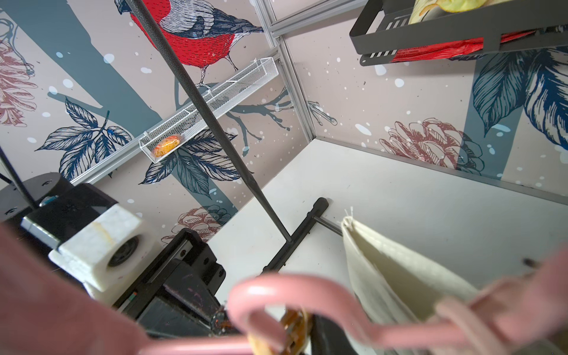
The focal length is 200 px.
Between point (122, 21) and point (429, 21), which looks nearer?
point (429, 21)

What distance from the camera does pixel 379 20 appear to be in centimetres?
41.3

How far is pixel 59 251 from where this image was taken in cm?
9.4

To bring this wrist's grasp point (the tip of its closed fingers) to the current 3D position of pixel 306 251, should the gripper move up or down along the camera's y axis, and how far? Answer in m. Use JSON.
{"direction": "down", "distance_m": 0.137}

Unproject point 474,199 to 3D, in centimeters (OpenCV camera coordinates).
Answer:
(42.9, 5.0, 45.0)

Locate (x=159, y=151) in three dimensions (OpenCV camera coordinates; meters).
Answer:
(-0.331, -0.058, 0.525)

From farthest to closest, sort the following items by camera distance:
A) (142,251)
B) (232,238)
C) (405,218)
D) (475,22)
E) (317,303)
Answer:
1. (232,238)
2. (405,218)
3. (475,22)
4. (142,251)
5. (317,303)

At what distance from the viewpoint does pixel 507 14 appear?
0.216 meters

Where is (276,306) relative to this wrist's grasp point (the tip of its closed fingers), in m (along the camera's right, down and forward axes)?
(-0.013, 0.139, 0.214)

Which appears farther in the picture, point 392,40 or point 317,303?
point 392,40

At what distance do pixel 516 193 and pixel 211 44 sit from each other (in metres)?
0.853

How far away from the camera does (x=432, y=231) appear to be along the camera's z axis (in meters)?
0.440

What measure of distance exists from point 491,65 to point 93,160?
939mm

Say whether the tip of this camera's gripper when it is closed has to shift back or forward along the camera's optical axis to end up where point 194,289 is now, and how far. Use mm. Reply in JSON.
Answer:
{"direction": "forward", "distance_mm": 57}

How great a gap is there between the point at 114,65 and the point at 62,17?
0.354 ft

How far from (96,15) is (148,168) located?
35.9 cm

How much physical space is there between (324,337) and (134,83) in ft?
2.268

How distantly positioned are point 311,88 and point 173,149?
529 millimetres

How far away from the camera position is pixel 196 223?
2.461 ft

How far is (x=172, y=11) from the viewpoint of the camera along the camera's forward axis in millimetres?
541

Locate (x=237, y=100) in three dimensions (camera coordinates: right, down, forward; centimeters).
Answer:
(-14.4, -21.3, 61.0)

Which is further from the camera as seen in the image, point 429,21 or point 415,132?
point 415,132

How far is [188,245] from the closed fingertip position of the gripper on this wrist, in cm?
13.1

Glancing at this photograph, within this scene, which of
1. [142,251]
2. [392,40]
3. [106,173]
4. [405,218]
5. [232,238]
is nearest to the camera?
[142,251]

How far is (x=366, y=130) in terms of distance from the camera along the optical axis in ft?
2.298

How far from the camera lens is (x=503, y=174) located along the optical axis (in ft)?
1.533

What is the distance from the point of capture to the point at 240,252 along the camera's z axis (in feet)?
2.037
